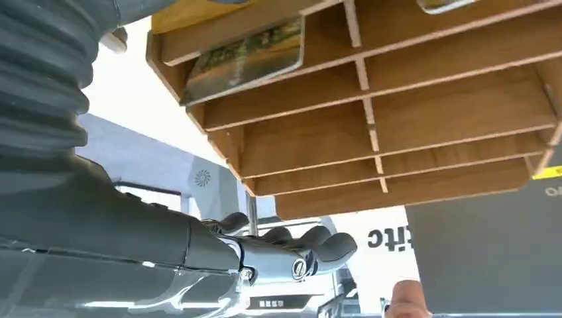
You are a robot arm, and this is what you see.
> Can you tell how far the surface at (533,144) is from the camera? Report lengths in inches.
7 inches
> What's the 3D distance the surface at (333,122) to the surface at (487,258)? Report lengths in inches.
10 inches
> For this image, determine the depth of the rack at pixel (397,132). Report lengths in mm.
189 millimetres
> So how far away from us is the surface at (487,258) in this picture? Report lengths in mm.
317 millimetres
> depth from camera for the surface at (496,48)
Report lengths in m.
0.14 metres
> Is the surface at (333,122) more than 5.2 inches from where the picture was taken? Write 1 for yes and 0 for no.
1
